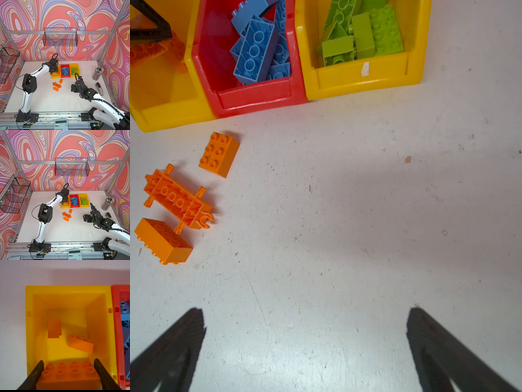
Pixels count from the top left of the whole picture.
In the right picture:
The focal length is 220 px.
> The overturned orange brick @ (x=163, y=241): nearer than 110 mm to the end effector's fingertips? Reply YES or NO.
NO
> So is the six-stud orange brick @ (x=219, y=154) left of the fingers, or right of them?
left
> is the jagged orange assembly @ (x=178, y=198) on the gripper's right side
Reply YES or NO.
NO
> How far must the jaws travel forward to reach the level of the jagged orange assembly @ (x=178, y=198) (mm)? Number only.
182
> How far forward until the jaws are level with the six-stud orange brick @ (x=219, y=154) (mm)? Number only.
207
